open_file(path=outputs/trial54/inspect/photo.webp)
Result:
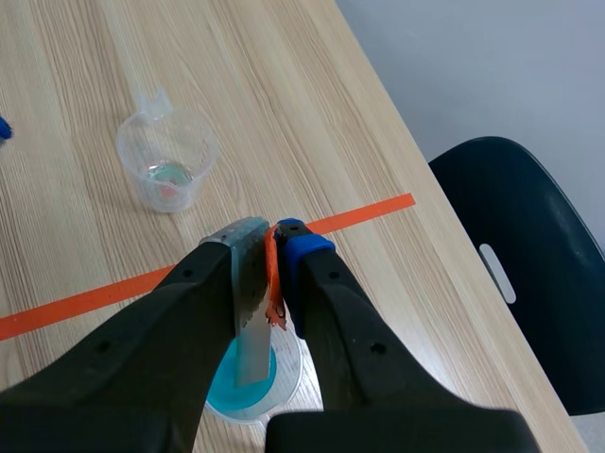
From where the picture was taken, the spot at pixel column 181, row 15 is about 55.3 centimetres away.
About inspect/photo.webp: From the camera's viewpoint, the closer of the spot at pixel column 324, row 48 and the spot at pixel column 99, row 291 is the spot at pixel column 99, row 291.
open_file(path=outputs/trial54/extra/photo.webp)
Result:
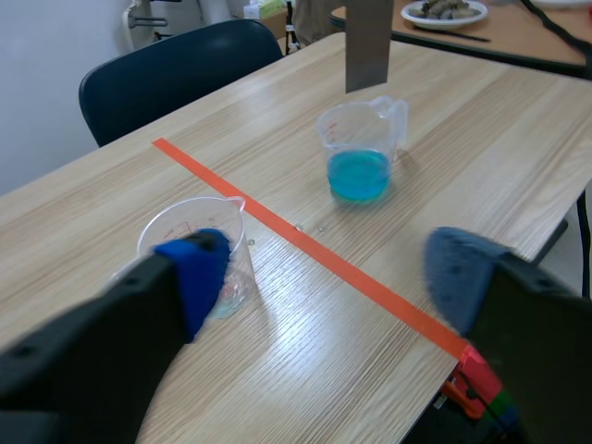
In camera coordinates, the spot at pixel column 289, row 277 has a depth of 37.7 centimetres.
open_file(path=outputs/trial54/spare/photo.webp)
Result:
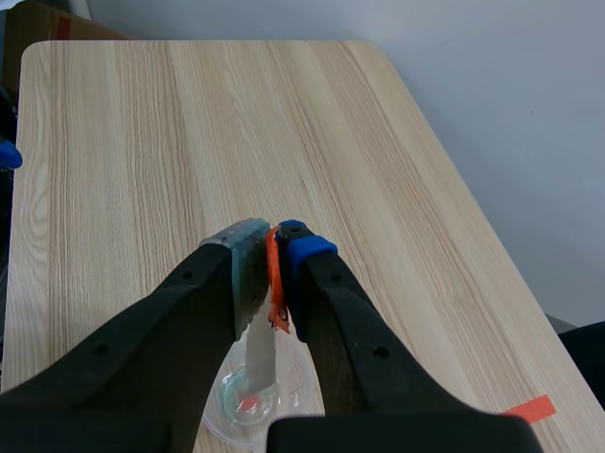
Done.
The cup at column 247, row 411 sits 35.9 centimetres from the camera.
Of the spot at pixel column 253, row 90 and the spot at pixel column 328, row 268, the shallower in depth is the spot at pixel column 328, row 268.
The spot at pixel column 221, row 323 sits 9.9 centimetres from the camera.
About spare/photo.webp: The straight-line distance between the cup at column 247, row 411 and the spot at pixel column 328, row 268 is 31.7 centimetres.
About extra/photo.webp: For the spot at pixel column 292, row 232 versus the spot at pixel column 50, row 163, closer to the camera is the spot at pixel column 292, row 232.
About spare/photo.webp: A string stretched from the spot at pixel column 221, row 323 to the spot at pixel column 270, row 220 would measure 38.8 centimetres.
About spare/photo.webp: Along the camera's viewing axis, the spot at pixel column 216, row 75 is 61.1 centimetres out.
